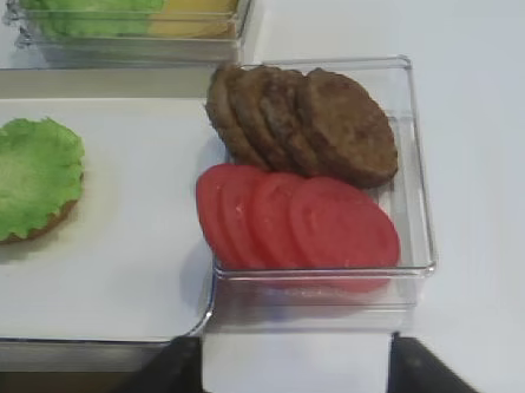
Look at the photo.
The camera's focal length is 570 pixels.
**Question:** does the tool need to go right to center on the red tomato slice at pixel (270, 204)
1) No 2) Yes
**Answer:** 1)

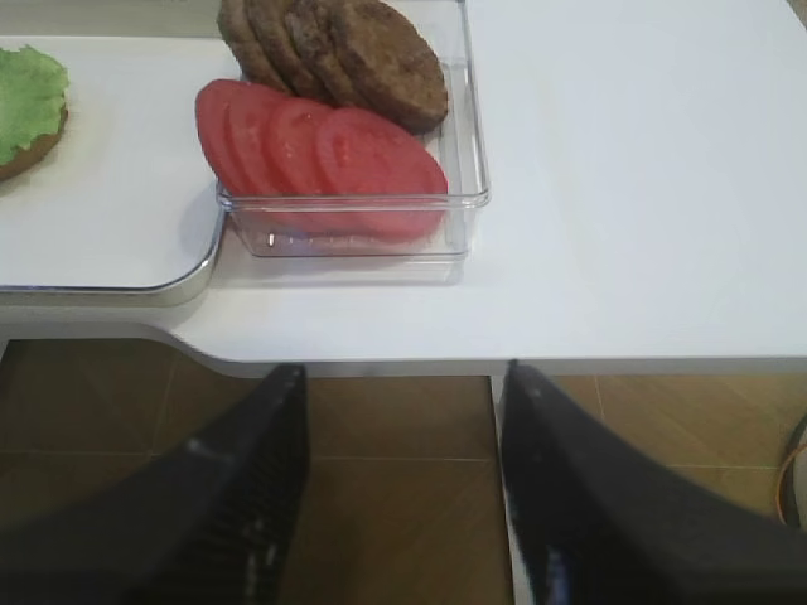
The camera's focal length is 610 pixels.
**Question:** does the tool need to go right to center on the red tomato slice at pixel (368, 154)
1) Yes 2) No
**Answer:** 2)

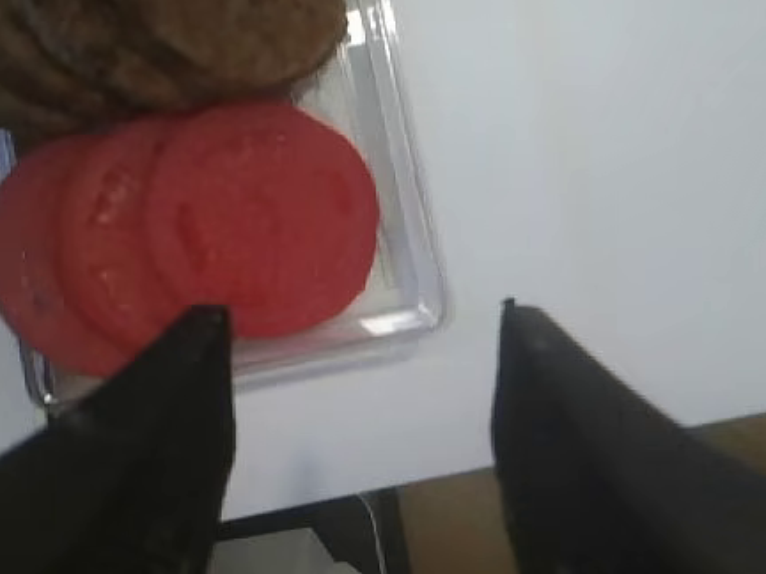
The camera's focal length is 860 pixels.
**Question:** does the tool need to go right to center on the red tomato slice at pixel (261, 211)
1) Yes 2) No
**Answer:** 2)

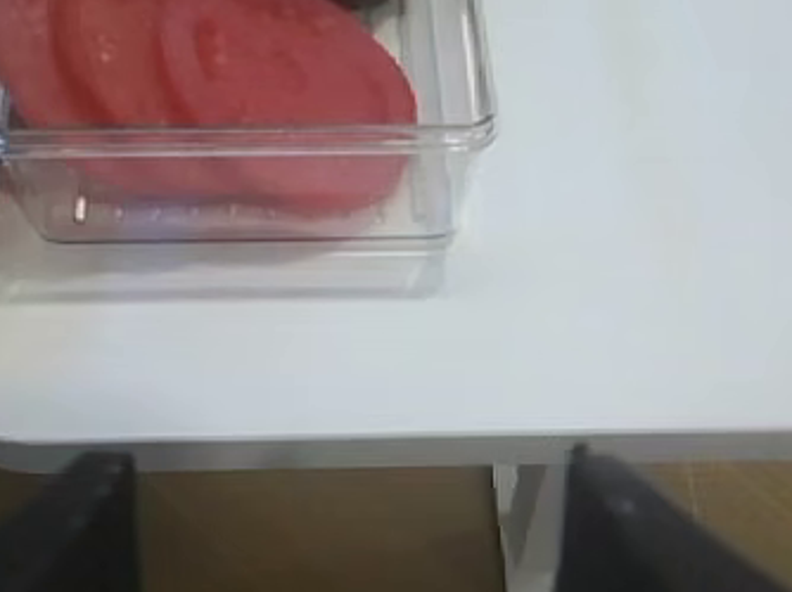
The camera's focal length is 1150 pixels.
**Question:** does the tool need to go right to center on the red tomato slice at pixel (259, 53)
1) Yes 2) No
**Answer:** 2)

